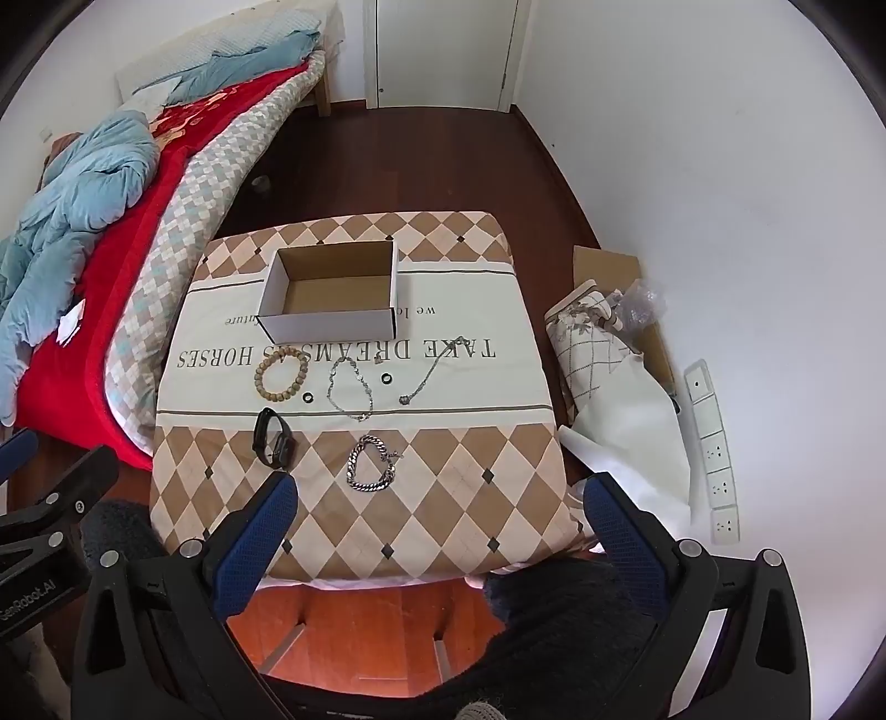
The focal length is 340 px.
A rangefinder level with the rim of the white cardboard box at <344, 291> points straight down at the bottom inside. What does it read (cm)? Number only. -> 6.6
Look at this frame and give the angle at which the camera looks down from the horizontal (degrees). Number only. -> 63
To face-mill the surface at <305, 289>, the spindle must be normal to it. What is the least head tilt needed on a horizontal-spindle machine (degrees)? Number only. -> 87
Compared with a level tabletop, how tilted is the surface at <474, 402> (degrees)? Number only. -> 0
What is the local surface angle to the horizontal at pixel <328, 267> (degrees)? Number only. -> 86
